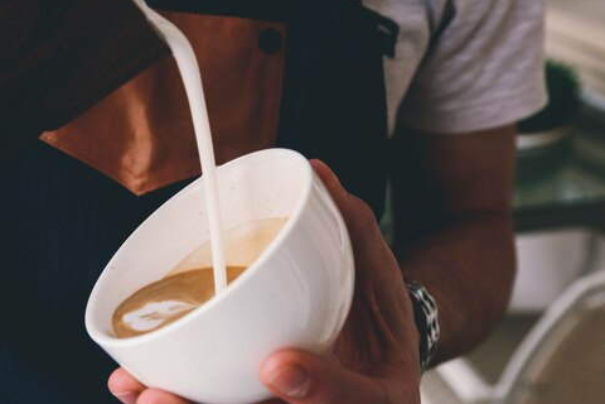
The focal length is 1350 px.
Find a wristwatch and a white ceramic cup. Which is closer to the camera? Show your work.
Wristwatch: at (424, 322), depth: about 68.6 cm
White ceramic cup: at (253, 301), depth: about 50.0 cm
Depths: 50.0 < 68.6
Answer: white ceramic cup
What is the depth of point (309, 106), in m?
0.73
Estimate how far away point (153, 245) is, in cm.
59.1
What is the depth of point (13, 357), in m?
0.71
